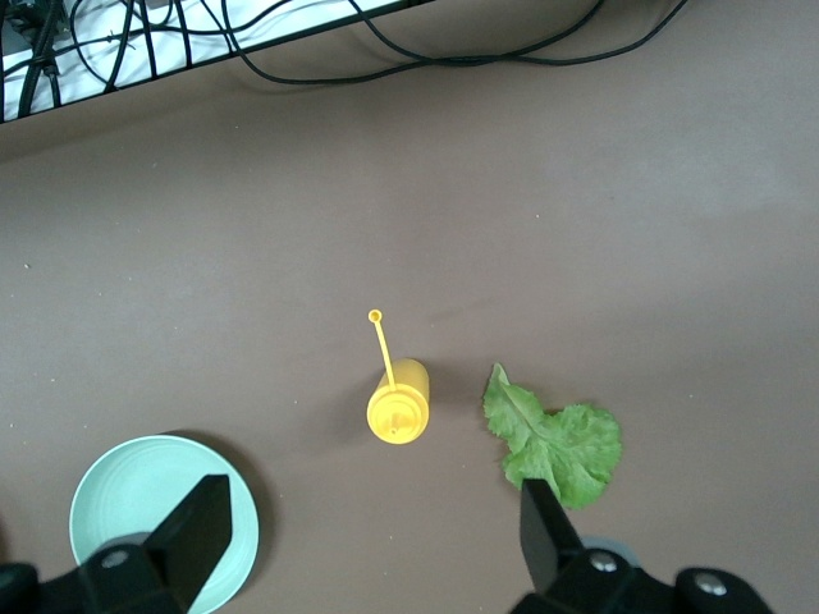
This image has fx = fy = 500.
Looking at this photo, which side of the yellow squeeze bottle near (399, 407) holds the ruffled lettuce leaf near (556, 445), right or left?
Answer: right
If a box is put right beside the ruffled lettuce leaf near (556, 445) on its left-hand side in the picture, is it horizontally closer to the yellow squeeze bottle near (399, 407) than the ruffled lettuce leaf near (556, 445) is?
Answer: yes
